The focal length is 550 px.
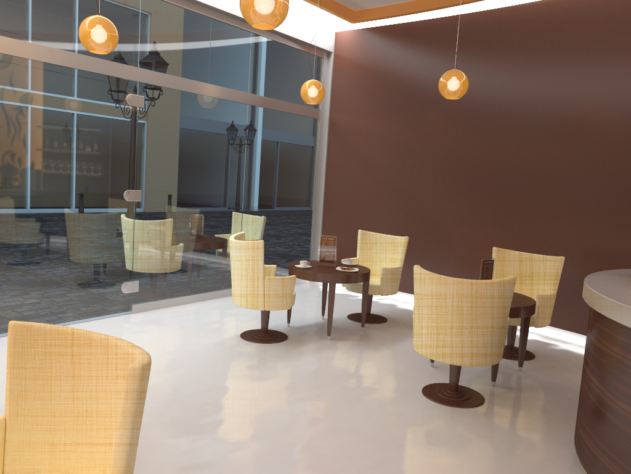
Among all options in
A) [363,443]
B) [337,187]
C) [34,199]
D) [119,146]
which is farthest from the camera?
[337,187]

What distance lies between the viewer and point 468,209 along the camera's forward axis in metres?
6.99

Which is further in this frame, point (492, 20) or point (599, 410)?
point (492, 20)

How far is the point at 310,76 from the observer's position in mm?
7985

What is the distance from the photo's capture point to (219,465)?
303 centimetres

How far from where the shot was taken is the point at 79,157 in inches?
210

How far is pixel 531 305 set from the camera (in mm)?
4554

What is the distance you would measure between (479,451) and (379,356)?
5.85ft

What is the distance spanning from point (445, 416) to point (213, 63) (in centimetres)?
477

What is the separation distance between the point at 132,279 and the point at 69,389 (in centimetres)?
408

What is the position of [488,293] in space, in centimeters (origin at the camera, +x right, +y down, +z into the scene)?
(120, 39, 380)

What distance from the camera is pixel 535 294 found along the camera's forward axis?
5.58 metres

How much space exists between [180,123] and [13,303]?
2.59 m

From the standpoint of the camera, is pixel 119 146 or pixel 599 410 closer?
pixel 599 410

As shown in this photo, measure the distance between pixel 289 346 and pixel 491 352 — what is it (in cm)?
201

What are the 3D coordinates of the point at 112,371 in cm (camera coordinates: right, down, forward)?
(-73, 48, 198)

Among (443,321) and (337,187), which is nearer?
(443,321)

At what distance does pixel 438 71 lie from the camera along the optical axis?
7.20 metres

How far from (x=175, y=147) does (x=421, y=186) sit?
327 cm

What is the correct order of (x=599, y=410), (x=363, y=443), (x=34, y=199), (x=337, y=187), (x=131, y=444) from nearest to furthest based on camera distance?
1. (x=131, y=444)
2. (x=599, y=410)
3. (x=363, y=443)
4. (x=34, y=199)
5. (x=337, y=187)

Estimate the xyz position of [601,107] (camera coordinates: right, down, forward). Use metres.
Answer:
(3.03, -1.37, 5.79)

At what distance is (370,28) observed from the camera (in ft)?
25.6

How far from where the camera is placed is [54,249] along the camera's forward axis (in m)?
5.25
